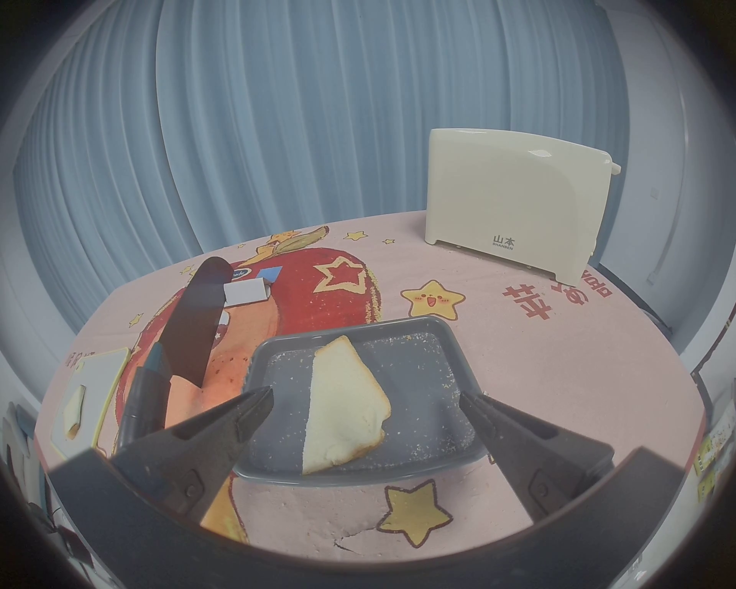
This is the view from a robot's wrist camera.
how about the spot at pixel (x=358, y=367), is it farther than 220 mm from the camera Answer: no
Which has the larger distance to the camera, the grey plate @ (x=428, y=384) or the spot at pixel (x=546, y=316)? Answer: spot at pixel (x=546, y=316)
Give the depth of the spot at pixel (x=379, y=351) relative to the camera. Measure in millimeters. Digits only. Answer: 150
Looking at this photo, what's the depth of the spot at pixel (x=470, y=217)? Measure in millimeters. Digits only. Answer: 225
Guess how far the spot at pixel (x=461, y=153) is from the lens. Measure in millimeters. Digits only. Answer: 186
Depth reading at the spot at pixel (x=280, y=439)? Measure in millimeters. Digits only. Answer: 101
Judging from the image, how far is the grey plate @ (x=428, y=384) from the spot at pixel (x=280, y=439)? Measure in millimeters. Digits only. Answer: 103
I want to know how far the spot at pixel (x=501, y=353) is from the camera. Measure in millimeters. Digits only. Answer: 136
